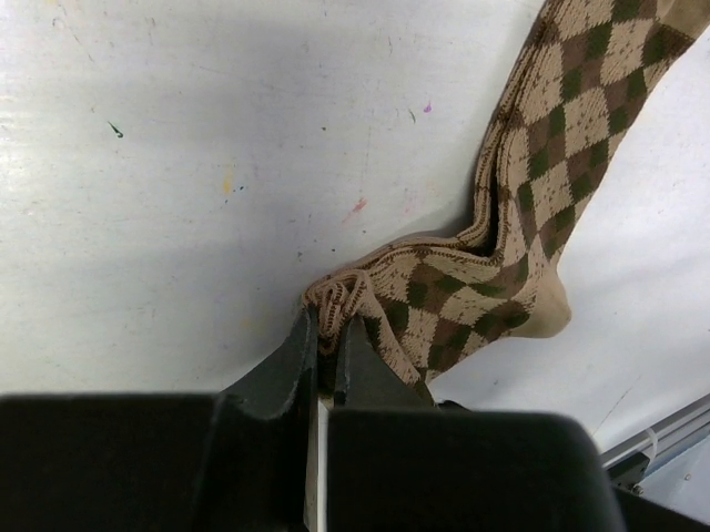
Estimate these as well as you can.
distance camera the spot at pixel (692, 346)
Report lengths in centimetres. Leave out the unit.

38.9

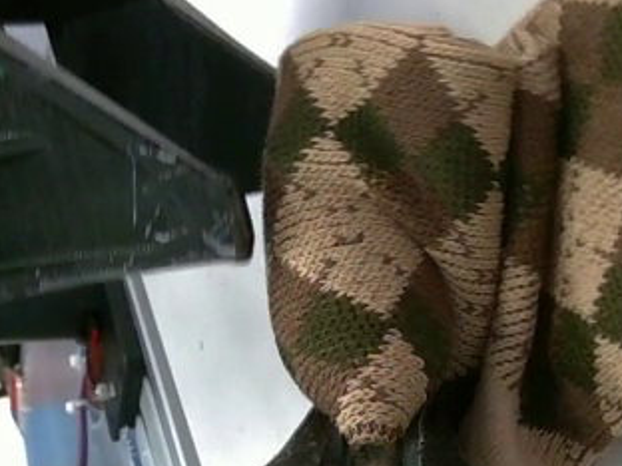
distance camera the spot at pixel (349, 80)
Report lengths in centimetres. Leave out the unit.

13.3

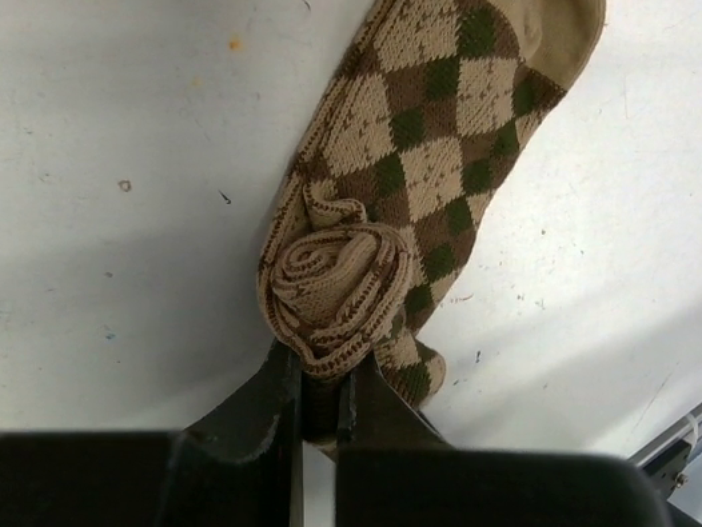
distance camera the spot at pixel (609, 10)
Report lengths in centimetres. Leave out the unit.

20.5

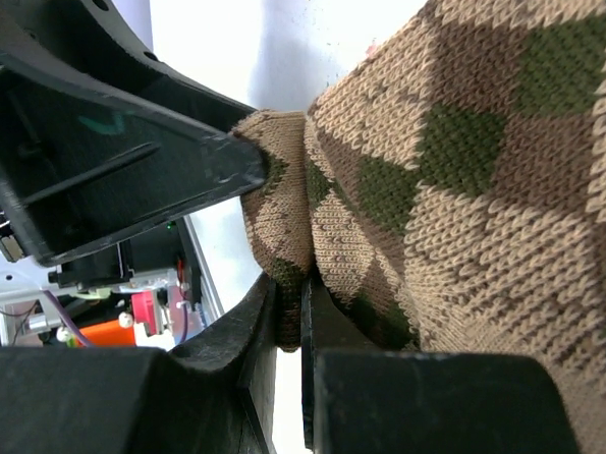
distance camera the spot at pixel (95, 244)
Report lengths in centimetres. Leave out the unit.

14.3

